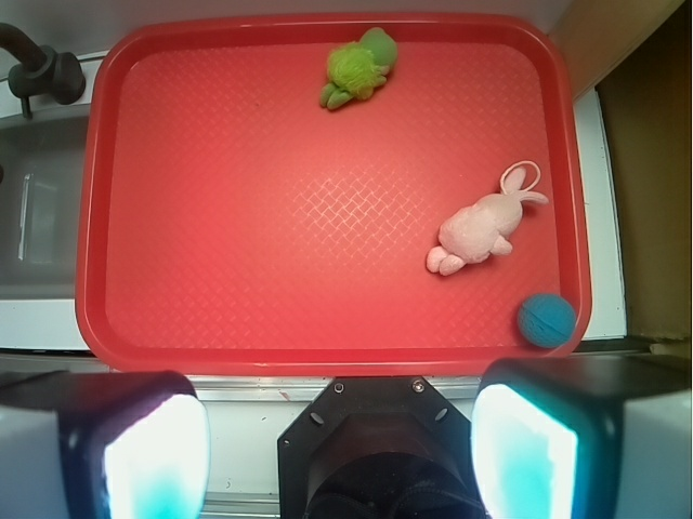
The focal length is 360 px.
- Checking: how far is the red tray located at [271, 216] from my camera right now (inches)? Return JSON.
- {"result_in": 11.9}
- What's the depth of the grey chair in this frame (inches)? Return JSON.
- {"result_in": null}
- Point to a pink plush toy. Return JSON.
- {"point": [479, 229]}
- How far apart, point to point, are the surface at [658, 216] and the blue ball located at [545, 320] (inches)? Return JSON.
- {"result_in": 5.1}
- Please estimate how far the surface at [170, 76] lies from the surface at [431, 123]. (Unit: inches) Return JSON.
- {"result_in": 9.5}
